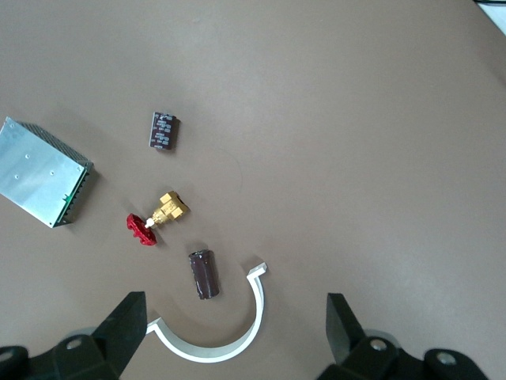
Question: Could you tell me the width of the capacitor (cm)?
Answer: roughly 3.0 centimetres

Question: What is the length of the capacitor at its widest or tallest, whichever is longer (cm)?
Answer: Around 6.5 centimetres long.

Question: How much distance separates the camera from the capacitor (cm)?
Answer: Around 41.0 centimetres.

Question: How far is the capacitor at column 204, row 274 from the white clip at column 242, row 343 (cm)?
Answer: About 10.9 centimetres, straight-line.

